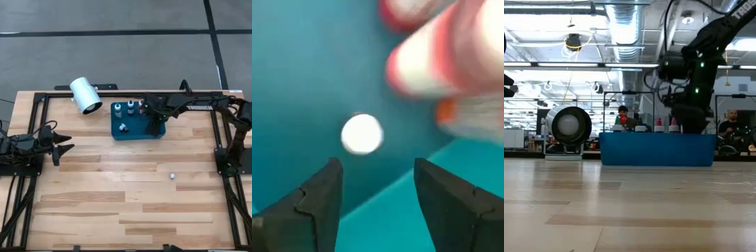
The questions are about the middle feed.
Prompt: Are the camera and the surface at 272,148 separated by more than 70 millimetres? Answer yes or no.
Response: Yes

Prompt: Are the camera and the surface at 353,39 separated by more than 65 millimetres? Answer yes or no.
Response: Yes

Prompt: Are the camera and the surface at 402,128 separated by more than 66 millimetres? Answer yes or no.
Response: Yes

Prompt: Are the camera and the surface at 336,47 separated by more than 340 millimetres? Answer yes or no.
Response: No

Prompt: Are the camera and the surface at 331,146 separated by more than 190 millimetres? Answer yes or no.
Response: No

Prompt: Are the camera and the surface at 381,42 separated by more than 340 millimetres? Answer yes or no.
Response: No

